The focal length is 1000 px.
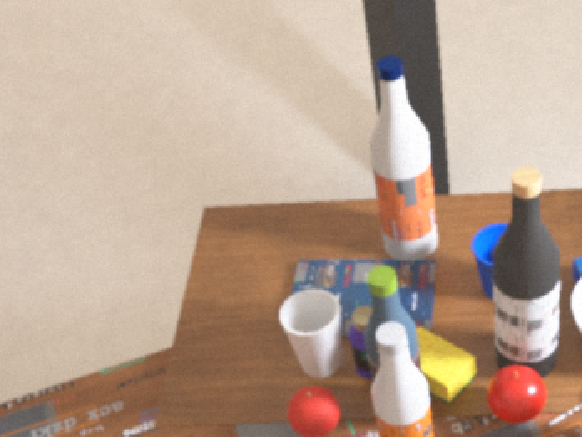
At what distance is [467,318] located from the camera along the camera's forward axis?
4.214 feet

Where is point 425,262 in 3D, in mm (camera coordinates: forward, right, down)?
(1359, 184, 59)

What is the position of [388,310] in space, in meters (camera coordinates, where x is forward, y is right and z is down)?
(1.063, 0.104, 0.098)

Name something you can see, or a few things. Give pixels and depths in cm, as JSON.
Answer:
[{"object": "cup", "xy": [308, 318], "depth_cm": 126.0}, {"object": "bottle", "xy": [402, 409], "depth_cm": 103.0}]

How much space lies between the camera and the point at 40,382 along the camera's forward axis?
8.134 feet

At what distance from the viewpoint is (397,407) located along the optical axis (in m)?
1.029

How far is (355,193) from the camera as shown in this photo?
279.1cm

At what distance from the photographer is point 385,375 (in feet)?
3.345

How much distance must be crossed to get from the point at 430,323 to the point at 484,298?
0.282ft

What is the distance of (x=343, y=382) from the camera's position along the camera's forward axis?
4.083 ft

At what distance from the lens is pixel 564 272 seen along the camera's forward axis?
51.76 inches

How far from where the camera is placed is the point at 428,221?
134.2 cm

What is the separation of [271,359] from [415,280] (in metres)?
0.220
